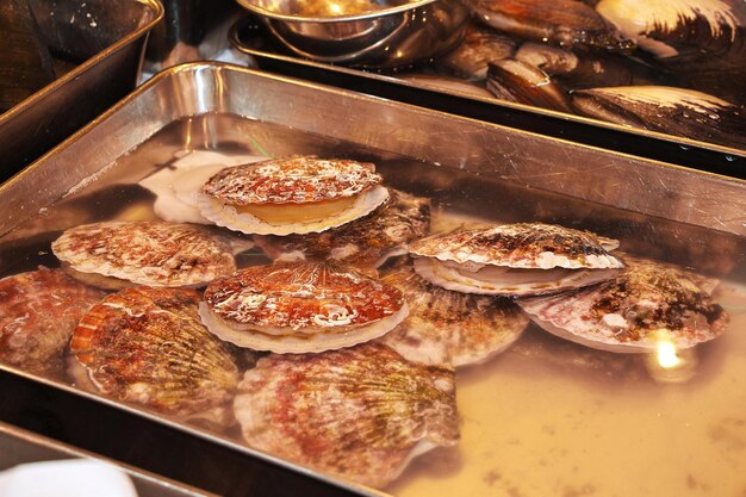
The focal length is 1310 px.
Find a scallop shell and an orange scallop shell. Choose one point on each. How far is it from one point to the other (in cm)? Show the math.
Scallop shell: at (347, 410), depth ≈ 69.1 cm
Orange scallop shell: at (300, 298), depth ≈ 72.7 cm
Difference across the image ≈ 6.4 cm
Depth difference = 72.7 - 69.1 = 3.6 cm
Total distance = sqrt(difference across the image^2 + depth difference^2) = sqrt(6.4^2 + 3.6^2) = 7.3 cm
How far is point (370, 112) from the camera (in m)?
0.921
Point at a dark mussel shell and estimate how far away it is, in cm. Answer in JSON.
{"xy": [526, 85], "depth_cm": 95.4}
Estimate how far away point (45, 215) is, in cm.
83.7
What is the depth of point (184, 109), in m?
0.957
